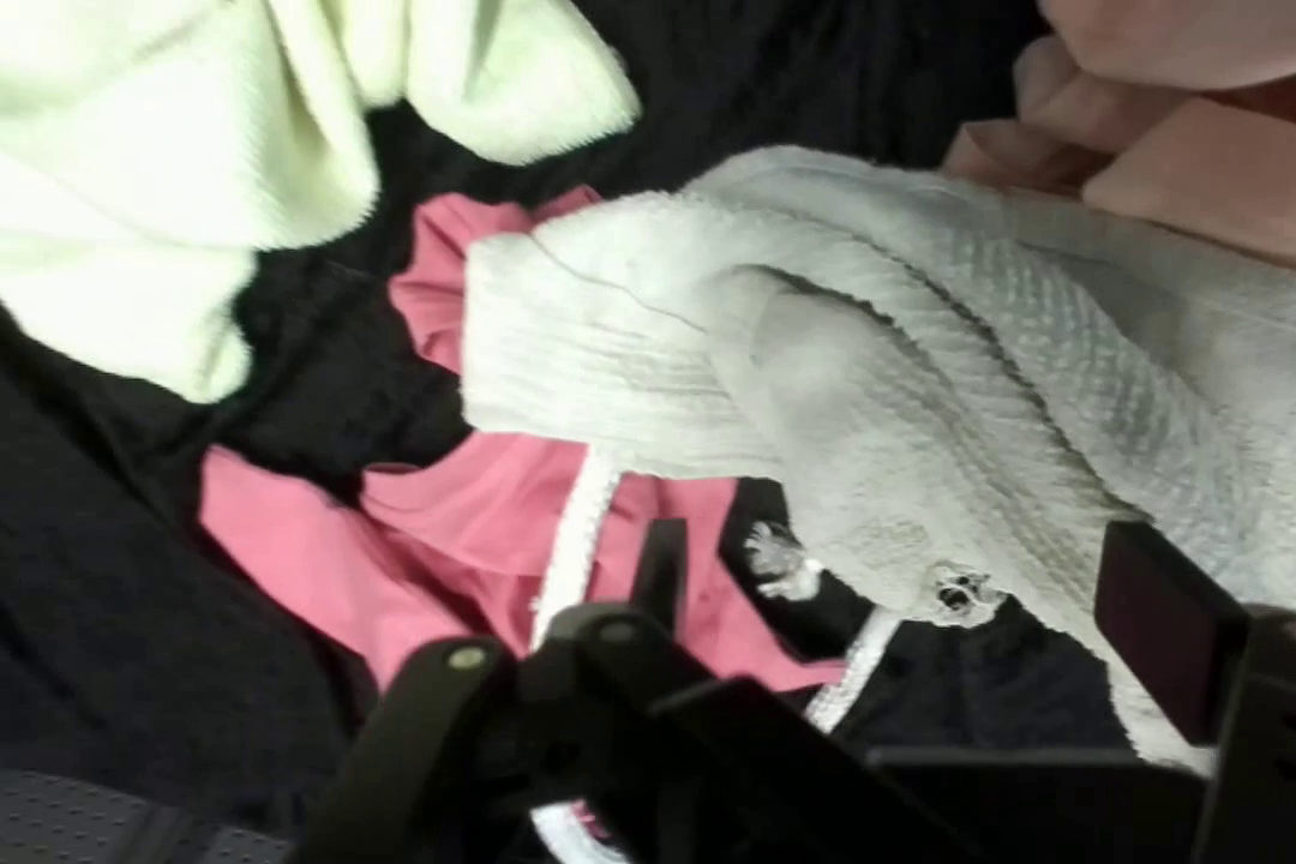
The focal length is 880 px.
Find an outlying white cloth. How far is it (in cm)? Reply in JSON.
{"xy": [1009, 370], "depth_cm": 18.1}
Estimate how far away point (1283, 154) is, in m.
0.187
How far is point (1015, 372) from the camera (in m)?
0.181
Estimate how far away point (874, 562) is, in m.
0.202
